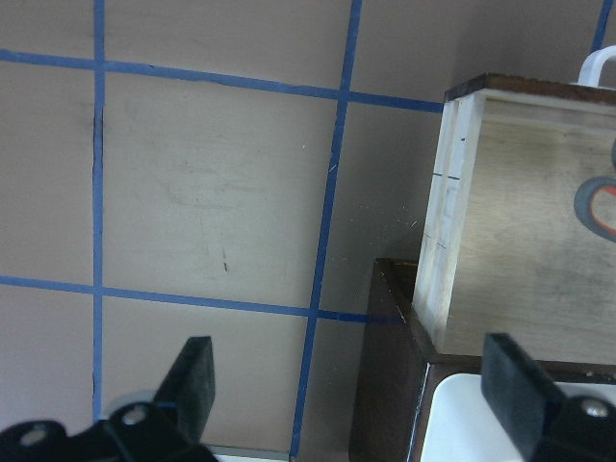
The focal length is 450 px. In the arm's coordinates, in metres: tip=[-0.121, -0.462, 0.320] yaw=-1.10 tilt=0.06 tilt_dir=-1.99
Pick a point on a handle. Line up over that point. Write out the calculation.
Handle: at (593, 64)
Going straight down, the gripper lands at: (321, 190)
Error right in the image ≈ 0.179 m
Error up in the image ≈ 0.107 m
Image right, in the arm's axes = (cos(yaw), sin(yaw)) = (cos(-1.10), sin(-1.10)) = (0.454, -0.891)
Image up, in the arm's axes = (-sin(yaw), cos(yaw)) = (0.891, 0.454)
Move = error right × image right + error up × image up = 0.179 × (0.454, -0.891) + 0.107 × (0.891, 0.454) = (0.177, -0.111) m
Goal = tip + move = (-0.121, -0.462) + (0.177, -0.111) = (0.056, -0.573) m
Distance to move = √(0.177² + (-0.111)²) = 0.209 m
Lined up already (within 0.02 m)? 0.209 ≥ 0.02, so no
